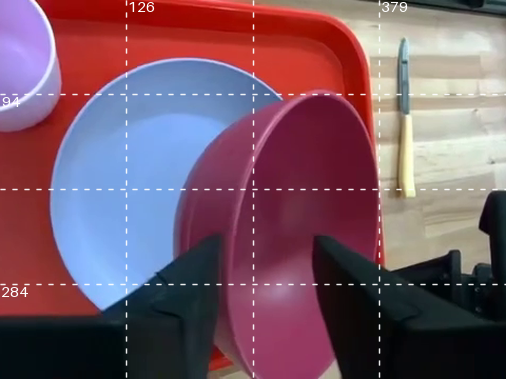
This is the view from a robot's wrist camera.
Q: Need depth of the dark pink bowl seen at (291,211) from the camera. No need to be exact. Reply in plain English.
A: The photo places the dark pink bowl seen at (291,211) at a depth of 207 mm.
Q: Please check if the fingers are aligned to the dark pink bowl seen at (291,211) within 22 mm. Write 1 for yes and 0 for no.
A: 0
